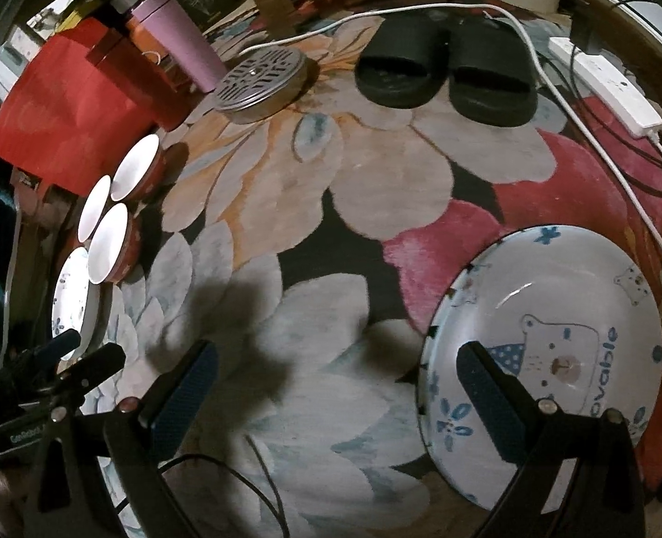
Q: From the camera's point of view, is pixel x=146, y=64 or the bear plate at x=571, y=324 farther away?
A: pixel x=146, y=64
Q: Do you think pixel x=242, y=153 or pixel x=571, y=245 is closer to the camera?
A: pixel x=571, y=245
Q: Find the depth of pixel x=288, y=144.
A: 0.285 meters
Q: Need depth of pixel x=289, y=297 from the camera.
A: 0.230 meters
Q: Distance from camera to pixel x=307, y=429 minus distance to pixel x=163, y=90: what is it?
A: -0.136 meters
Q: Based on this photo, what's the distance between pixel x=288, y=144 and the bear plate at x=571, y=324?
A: 0.305 meters
